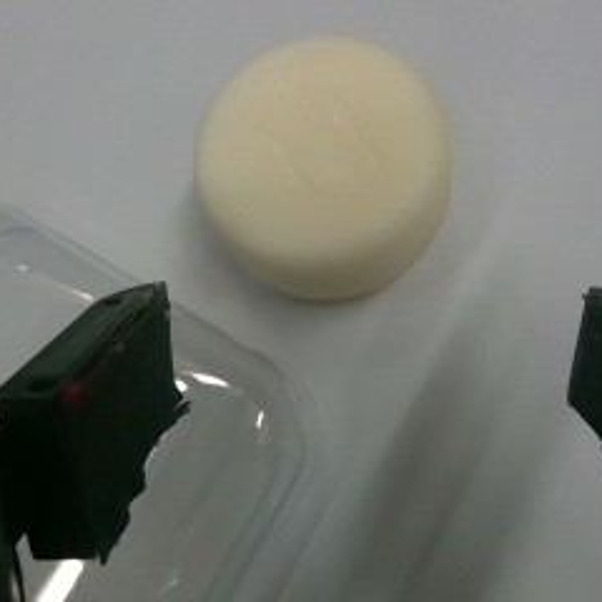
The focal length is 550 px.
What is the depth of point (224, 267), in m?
0.169
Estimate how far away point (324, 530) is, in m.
0.146
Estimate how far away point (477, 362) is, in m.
0.150
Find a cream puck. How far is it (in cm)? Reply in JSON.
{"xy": [324, 164], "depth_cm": 13.0}
